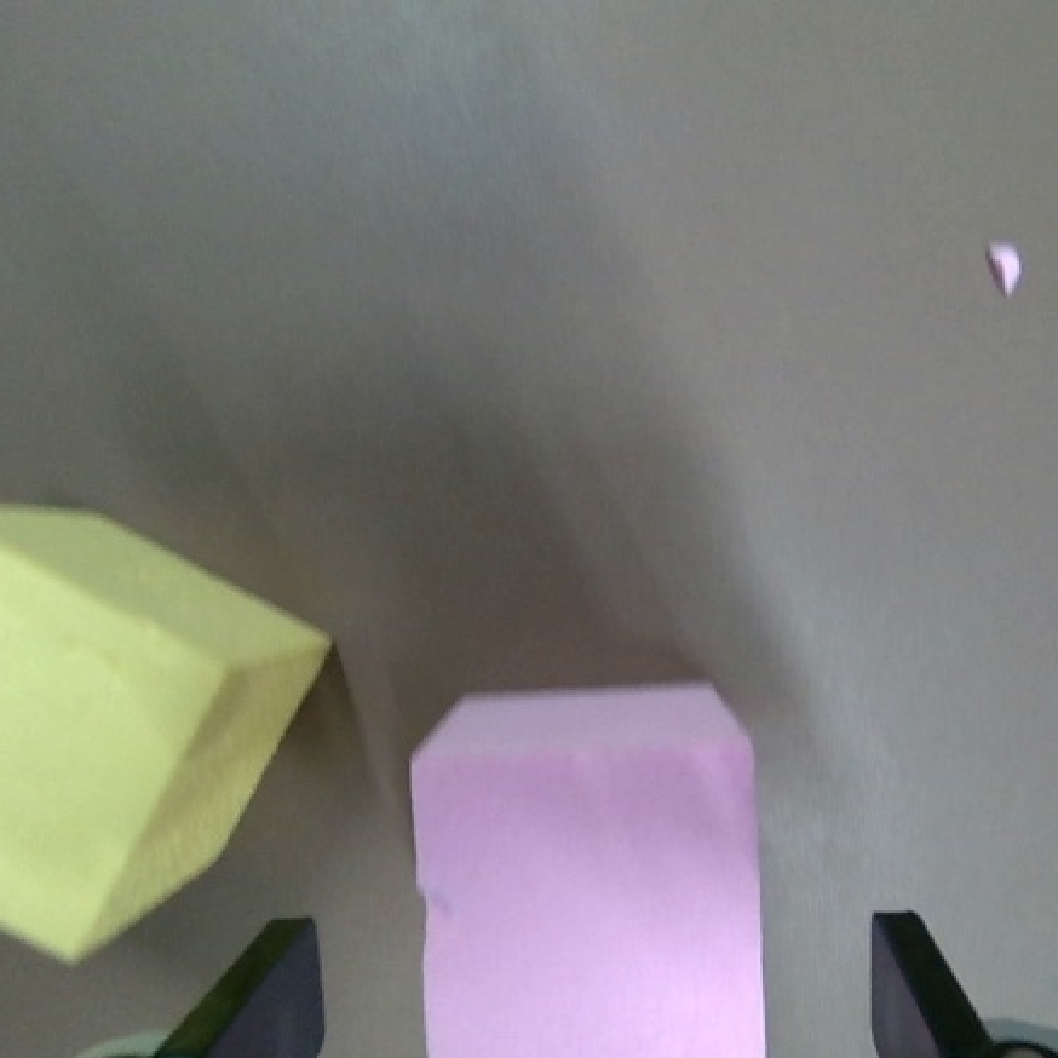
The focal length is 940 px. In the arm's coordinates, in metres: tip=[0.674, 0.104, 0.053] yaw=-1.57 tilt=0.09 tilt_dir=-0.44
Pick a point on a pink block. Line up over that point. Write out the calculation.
Pink block: pixel (587, 921)
Where the gripper would land: (597, 920)
Offset right in the picture ≈ -0.002 m
Offset up in the picture ≈ 0.000 m
Picture right, in the arm's axes = (cos(yaw), sin(yaw)) = (cos(-1.57), sin(-1.57)) = (0.001, -1.000)
Picture up, in the arm's axes = (-sin(yaw), cos(yaw)) = (1.000, 0.001)
Move = offset right × picture right + offset up × picture up = -0.002 × (0.001, -1.000) + 0.000 × (1.000, 0.001) = (0.000, 0.002) m
Goal = tip + move = (0.674, 0.104) + (0.000, 0.002) = (0.674, 0.106) m
Distance to move = √(0.000² + 0.002²) = 0.002 m
Lined up before the move (within 0.02 m)? 0.002 < 0.02, so yes
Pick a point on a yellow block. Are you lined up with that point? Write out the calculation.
Yellow block: pixel (76, 713)
Where the gripper would land: (597, 920)
Offset right in the picture ≈ -0.090 m
Offset up in the picture ≈ 0.039 m
Picture right, in the arm's axes = (cos(yaw), sin(yaw)) = (cos(-1.57), sin(-1.57)) = (0.001, -1.000)
Picture up, in the arm's axes = (-sin(yaw), cos(yaw)) = (1.000, 0.001)
Move = offset right × picture right + offset up × picture up = -0.090 × (0.001, -1.000) + 0.039 × (1.000, 0.001) = (0.039, 0.090) m
Goal = tip + move = (0.674, 0.104) + (0.039, 0.090) = (0.713, 0.194) m
Distance to move = √(0.039² + 0.090²) = 0.098 m
Lined up (within 0.02 m)? 0.098 ≥ 0.02, so no
